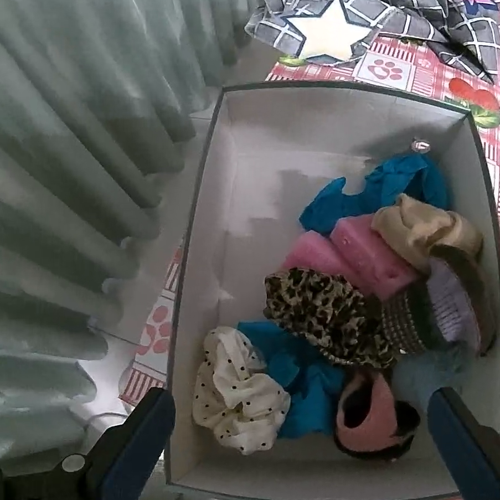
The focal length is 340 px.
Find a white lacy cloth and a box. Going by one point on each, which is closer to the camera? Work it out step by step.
White lacy cloth: at (239, 402), depth ≈ 20.3 cm
Box: at (279, 139), depth ≈ 29.5 cm
Comparison: 20.3 < 29.5
Closer: white lacy cloth
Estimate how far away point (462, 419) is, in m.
0.084
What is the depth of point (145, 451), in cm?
8.2
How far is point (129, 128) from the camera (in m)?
0.670
